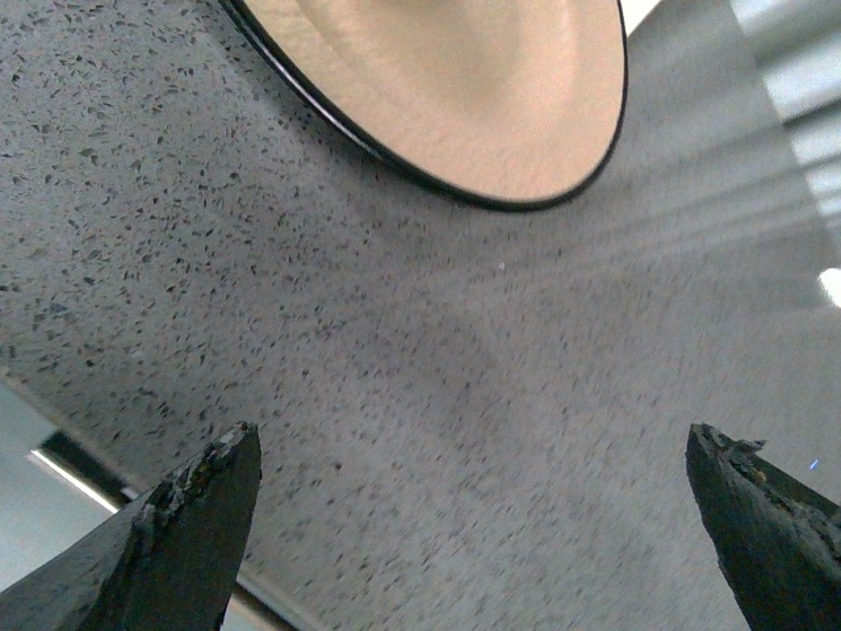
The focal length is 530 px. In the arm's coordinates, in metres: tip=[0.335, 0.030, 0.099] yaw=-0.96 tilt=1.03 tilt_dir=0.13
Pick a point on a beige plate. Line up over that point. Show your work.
Beige plate: at (494, 99)
Where the gripper would land: (271, 462)
Offset right in the image ≈ 0.070 m
Offset up in the image ≈ 0.160 m
Image right, in the arm's axes = (cos(yaw), sin(yaw)) = (cos(-0.96), sin(-0.96)) = (0.574, -0.819)
Image up, in the arm's axes = (-sin(yaw), cos(yaw)) = (0.819, 0.574)
Move = offset right · image right + offset up · image up = 0.070 · (0.574, -0.819) + 0.160 · (0.819, 0.574) = (0.171, 0.035) m
New position = tip + move = (0.335, 0.030) + (0.171, 0.035) = (0.506, 0.065) m
Distance to move = √(0.171² + 0.035²) = 0.175 m
Lined up already (within 0.02 m)? 0.175 ≥ 0.02, so no
